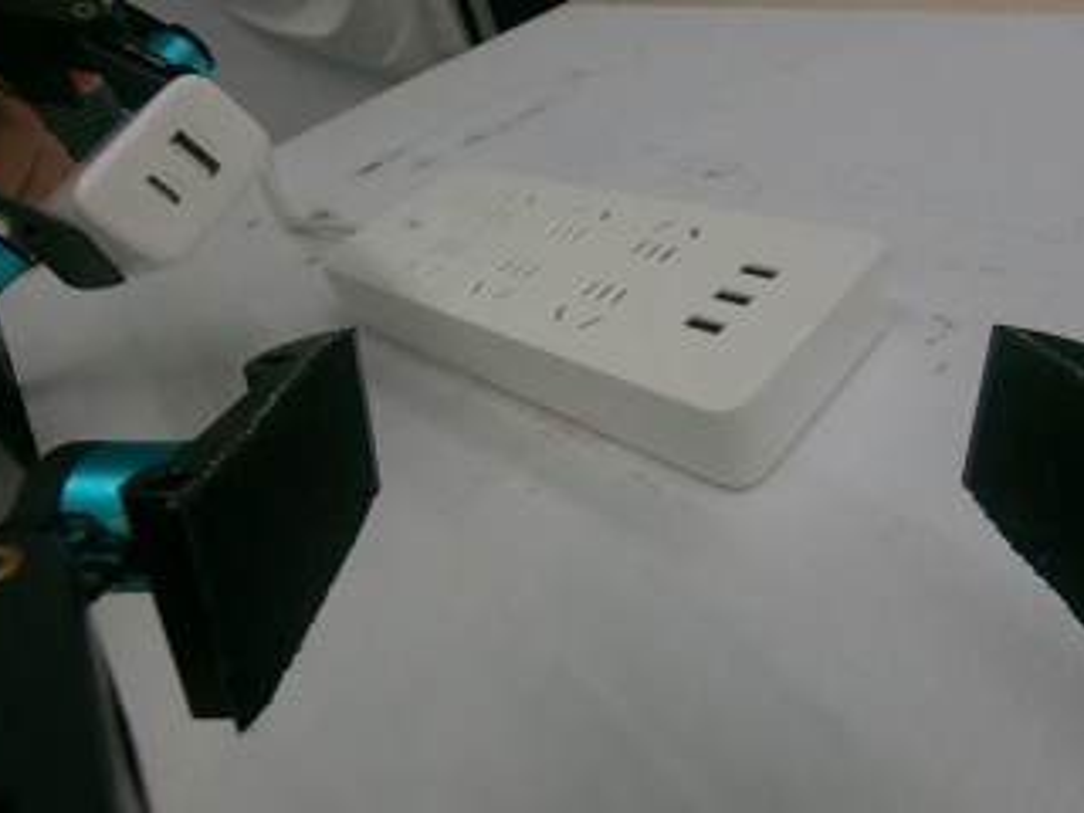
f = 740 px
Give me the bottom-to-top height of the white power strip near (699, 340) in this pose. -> 3.1 centimetres.
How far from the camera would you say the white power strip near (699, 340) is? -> 20.5 centimetres.
